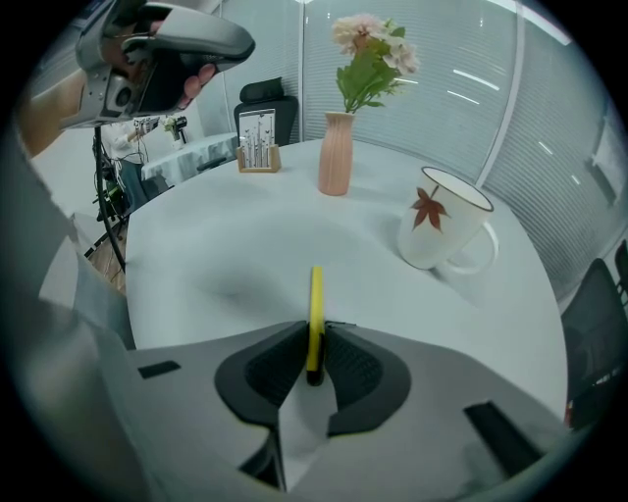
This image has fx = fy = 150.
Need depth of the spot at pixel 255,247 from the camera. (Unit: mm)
~171 mm
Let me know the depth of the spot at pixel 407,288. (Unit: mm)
~136 mm
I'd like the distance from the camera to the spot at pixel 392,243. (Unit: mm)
~179 mm
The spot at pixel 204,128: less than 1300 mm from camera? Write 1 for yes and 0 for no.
0
